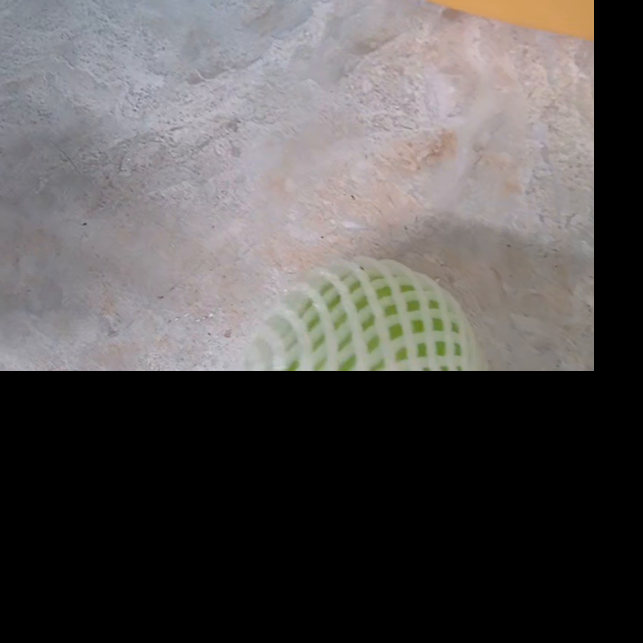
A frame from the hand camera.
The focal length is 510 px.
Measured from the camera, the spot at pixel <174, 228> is 0.269 m away.
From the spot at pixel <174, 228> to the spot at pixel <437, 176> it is 0.131 m.
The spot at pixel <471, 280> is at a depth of 0.201 m.
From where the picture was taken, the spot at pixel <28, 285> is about 0.299 m away.
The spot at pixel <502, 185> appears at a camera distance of 0.206 m.
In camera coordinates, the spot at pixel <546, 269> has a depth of 0.189 m.
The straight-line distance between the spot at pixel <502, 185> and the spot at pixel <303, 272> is 0.095 m.
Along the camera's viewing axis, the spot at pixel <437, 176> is 0.219 m out.
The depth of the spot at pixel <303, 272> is 0.234 m.
